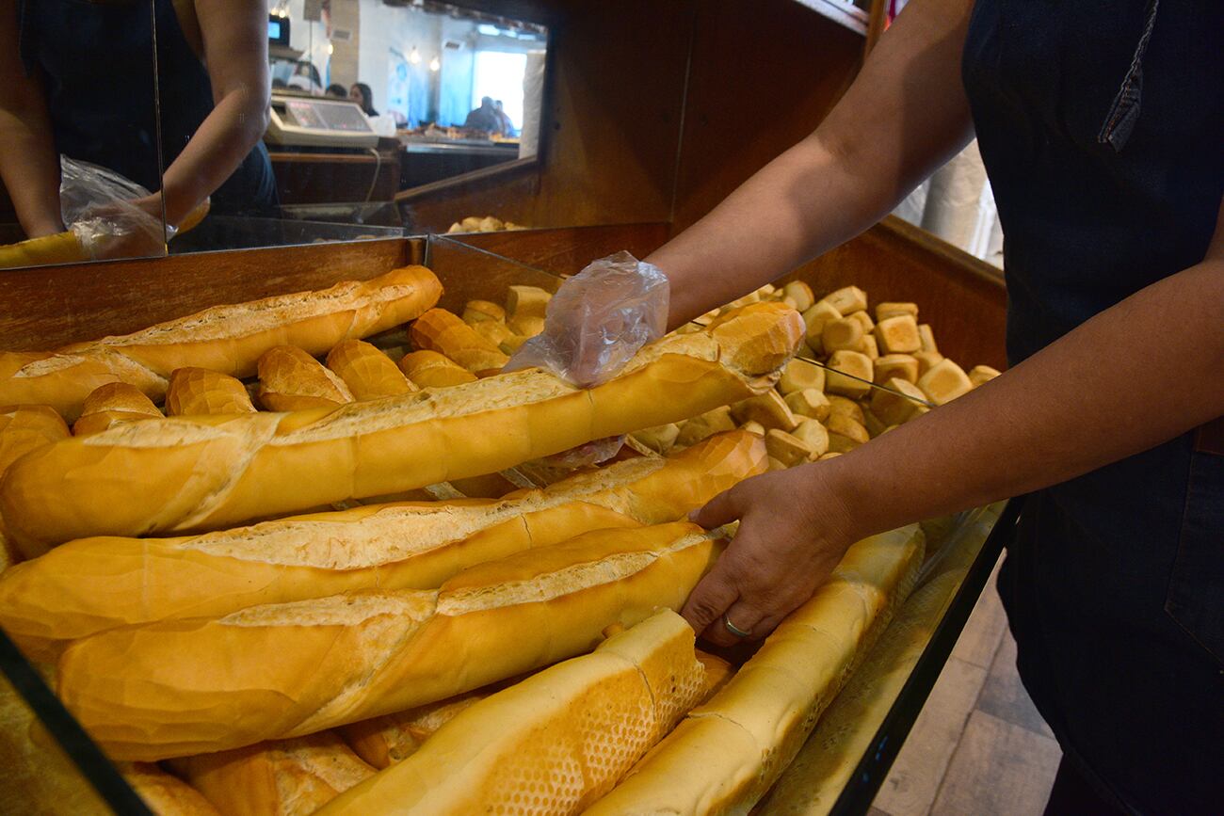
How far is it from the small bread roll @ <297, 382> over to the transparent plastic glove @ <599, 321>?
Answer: 28.7 centimetres
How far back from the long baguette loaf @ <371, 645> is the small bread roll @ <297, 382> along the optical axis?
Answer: Looks like 31.4 centimetres.
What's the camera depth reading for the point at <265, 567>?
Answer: The camera is 63.3 centimetres from the point at <265, 567>.
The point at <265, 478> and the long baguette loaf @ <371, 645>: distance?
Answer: Approximately 16.4 centimetres.
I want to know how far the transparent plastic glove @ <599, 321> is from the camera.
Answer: I'd say 83.1 centimetres.
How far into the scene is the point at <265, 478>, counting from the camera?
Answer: Estimated at 68.9 centimetres.
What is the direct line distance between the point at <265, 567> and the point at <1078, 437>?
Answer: Close to 50.6 centimetres.
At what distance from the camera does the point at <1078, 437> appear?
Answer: 60.2 centimetres or so.
